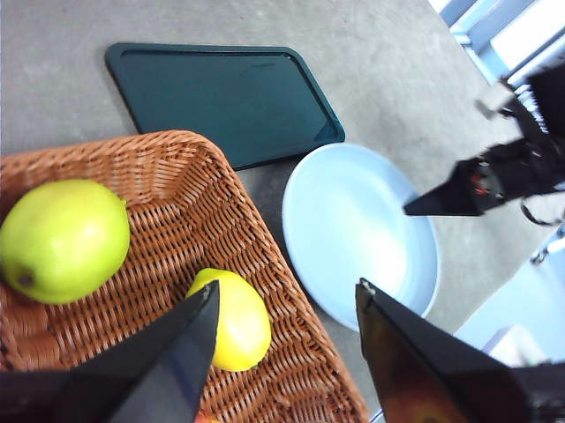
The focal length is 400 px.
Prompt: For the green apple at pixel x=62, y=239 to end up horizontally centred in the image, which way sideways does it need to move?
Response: right

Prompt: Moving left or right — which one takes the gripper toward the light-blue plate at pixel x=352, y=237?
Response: right

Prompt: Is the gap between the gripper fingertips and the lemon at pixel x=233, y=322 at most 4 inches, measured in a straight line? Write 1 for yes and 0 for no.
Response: 0

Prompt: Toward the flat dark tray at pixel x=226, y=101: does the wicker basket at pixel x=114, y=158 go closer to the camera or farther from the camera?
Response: farther

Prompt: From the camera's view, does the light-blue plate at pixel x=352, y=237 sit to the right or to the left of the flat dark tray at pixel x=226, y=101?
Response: right

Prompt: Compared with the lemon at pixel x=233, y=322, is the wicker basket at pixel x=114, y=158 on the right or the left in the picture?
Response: left

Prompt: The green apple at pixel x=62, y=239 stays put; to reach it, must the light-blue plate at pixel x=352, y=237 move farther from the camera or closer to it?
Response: closer

